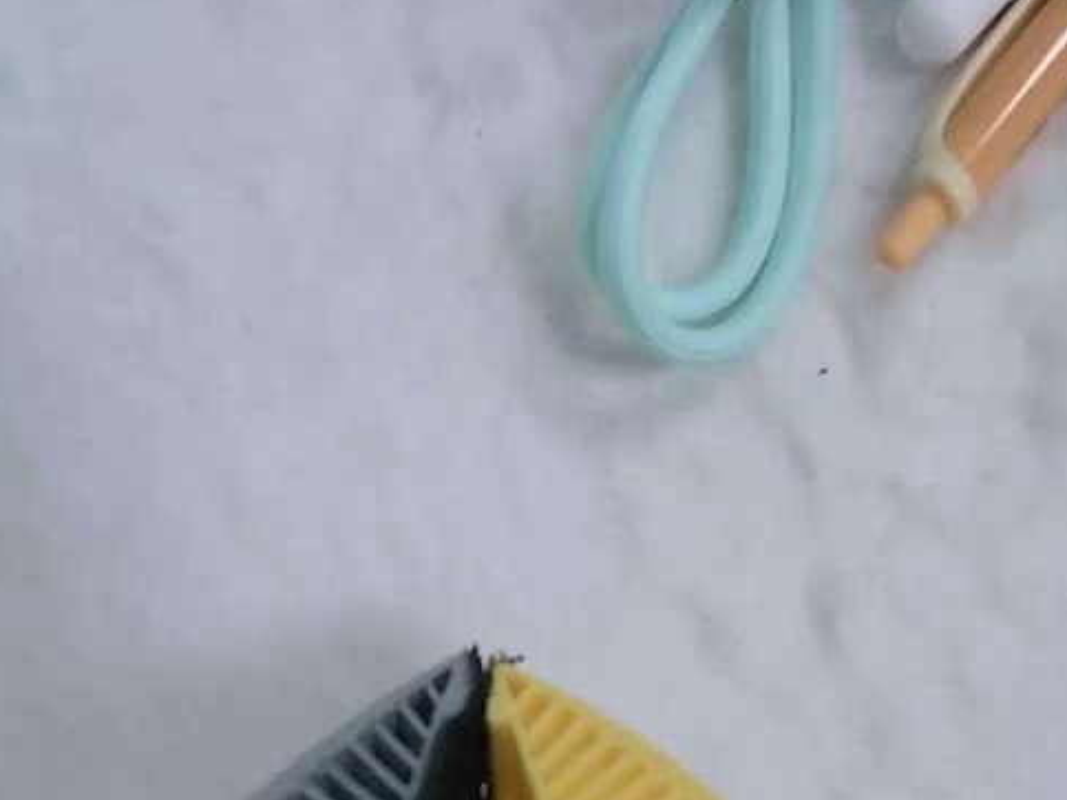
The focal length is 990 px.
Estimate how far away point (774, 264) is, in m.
0.16
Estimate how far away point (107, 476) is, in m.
0.17
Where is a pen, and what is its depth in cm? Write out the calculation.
Position in the image: (1008, 113)
Edges: (958, 80), (1032, 140)
Span in the image = √((1032 − 958)² + (140 − 80)²) = 95 px
Actual span ≈ 1.5 cm
Distance = focal length × actual span ÷ span in the image = 990 × 1.5 ÷ 95 = 15.6 cm
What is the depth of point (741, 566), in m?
0.17
